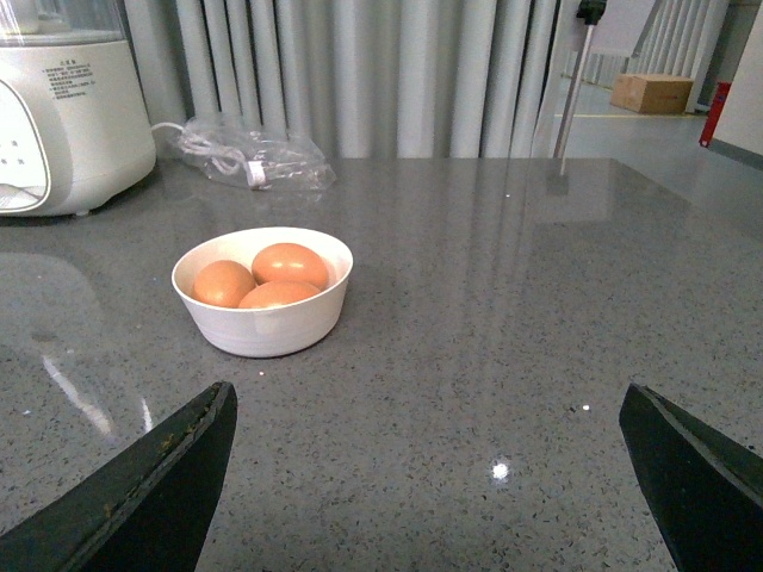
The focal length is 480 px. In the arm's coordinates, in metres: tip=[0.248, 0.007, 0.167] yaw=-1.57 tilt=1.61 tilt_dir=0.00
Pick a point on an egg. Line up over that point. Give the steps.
Egg: pixel (284, 261)
Where the gripper would land: below the image
Gap right in the image ~ -0.082 m
Gap up in the image ~ 0.235 m
Image right, in the arm's axes = (cos(yaw), sin(yaw)) = (cos(-1.57), sin(-1.57)) = (0.001, -1.000)
Image up, in the arm's axes = (-sin(yaw), cos(yaw)) = (1.000, 0.001)
Move = gap right * image right + gap up * image up = -0.082 * (0.001, -1.000) + 0.235 * (1.000, 0.001) = (0.235, 0.082) m
Target = tip + move = (0.248, 0.007) + (0.235, 0.082) = (0.483, 0.089) m
Distance to move = sqrt(0.235**2 + 0.082**2) = 0.249 m
Lined up before moving (within 0.02 m)? 0.249 >= 0.02, so no
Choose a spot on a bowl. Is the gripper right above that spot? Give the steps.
Bowl: pixel (264, 333)
Where the gripper would land: below the image
Gap right in the image ~ -0.083 m
Gap up in the image ~ 0.165 m
Image right, in the arm's axes = (cos(yaw), sin(yaw)) = (cos(-1.57), sin(-1.57)) = (0.001, -1.000)
Image up, in the arm's axes = (-sin(yaw), cos(yaw)) = (1.000, 0.001)
Move = gap right * image right + gap up * image up = -0.083 * (0.001, -1.000) + 0.165 * (1.000, 0.001) = (0.165, 0.083) m
Target = tip + move = (0.248, 0.007) + (0.165, 0.083) = (0.413, 0.090) m
Distance to move = sqrt(0.165**2 + 0.083**2) = 0.185 m
Lined up (within 0.02 m)? 0.185 >= 0.02, so no
